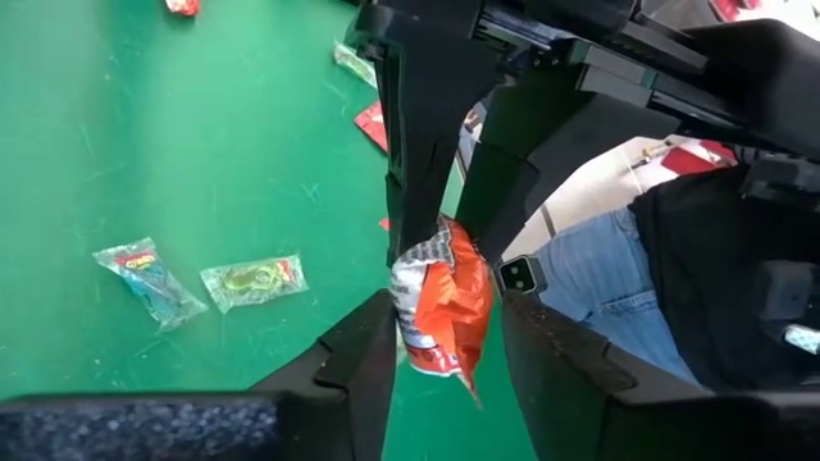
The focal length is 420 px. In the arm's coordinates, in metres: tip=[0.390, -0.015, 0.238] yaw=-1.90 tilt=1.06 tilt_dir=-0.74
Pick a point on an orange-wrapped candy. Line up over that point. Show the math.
Orange-wrapped candy: pixel (440, 283)
Spot straight below the gripper: (452, 306)
Offset right in the image ≈ -0.015 m
Offset up in the image ≈ -0.004 m
Image right, in the arm's axes = (cos(yaw), sin(yaw)) = (cos(-1.90), sin(-1.90)) = (-0.323, -0.946)
Image up, in the arm's axes = (-sin(yaw), cos(yaw)) = (0.946, -0.323)
Move = offset right × image right + offset up × image up = -0.015 × (-0.323, -0.946) + (-0.004) × (0.946, -0.323) = (0.001, 0.015) m
Goal = tip + move = (0.390, -0.015) + (0.001, 0.015) = (0.391, 0.000) m
Distance to move = √(0.001² + 0.015²) = 0.015 m
Lined up before the move (within 0.02 m)? 0.015 < 0.02, so yes
